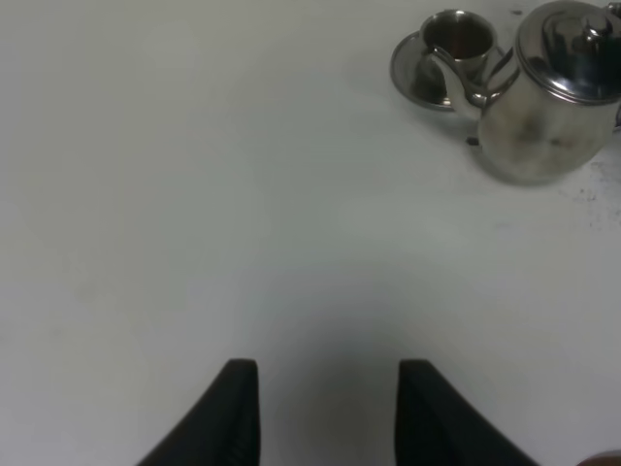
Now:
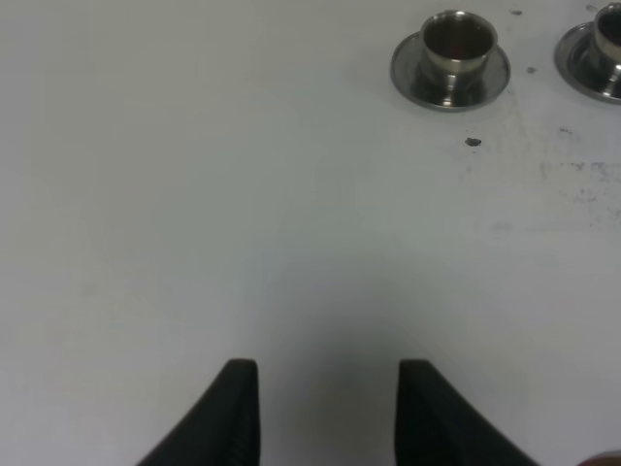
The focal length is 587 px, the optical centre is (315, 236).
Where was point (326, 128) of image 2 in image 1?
[326, 128]
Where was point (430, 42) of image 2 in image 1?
[430, 41]
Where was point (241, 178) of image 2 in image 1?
[240, 178]
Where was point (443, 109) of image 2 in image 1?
[444, 108]
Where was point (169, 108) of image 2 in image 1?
[168, 108]
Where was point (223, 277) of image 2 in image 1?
[223, 278]
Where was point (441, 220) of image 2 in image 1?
[441, 221]
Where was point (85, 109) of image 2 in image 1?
[84, 109]
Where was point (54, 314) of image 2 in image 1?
[54, 316]
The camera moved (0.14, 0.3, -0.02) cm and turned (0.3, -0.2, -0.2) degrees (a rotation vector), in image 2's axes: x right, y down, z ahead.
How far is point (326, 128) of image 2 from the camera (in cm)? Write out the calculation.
In image 1: (326, 128)
Lens distortion: small
Corrected for the turn = (326, 128) rotated by (-0.3, 0.2, 0.2) degrees = (328, 131)
Shift in y = 131 − 128 = 3 px, too small to triangulate
Depth by eye ≈ 49.2 cm
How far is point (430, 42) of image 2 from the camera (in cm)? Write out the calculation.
In image 1: (430, 41)
Lens distortion: small
Corrected for the turn = (430, 41) rotated by (-0.3, 0.2, 0.2) degrees = (433, 45)
Shift in x = 433 − 430 = 3 px, too small to triangulate
Depth by eye ≈ 49.6 cm
